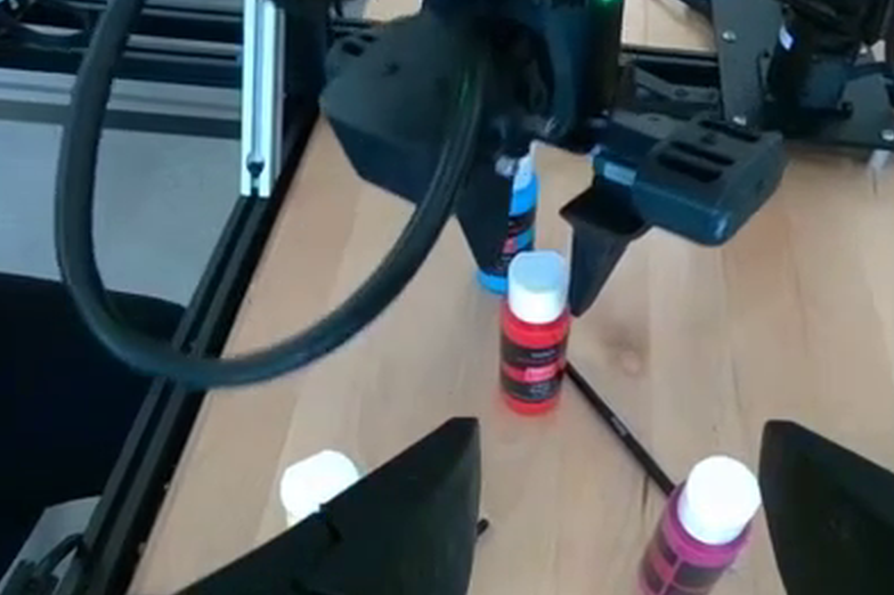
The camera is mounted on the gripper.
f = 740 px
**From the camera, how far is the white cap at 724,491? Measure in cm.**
26.8cm.

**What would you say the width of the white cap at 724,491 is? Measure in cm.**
2.5cm.

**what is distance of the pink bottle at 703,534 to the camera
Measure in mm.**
272mm.

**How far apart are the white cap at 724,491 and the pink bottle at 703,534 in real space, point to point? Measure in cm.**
1.9cm.

